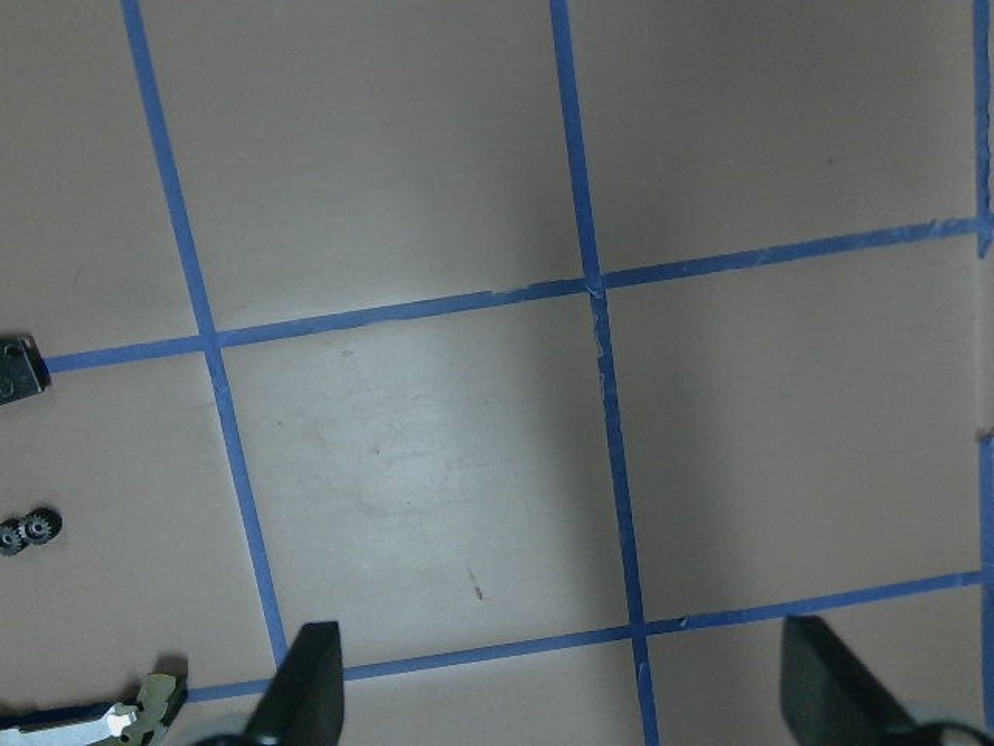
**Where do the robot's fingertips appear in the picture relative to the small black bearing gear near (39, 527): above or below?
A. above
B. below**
B. below

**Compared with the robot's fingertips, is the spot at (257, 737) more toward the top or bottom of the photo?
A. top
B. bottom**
B. bottom

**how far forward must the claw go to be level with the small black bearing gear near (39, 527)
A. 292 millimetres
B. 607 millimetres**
A. 292 millimetres

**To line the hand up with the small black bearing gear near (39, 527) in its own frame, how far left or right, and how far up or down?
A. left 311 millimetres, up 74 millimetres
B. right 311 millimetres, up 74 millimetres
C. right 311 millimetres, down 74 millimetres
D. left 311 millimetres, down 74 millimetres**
D. left 311 millimetres, down 74 millimetres

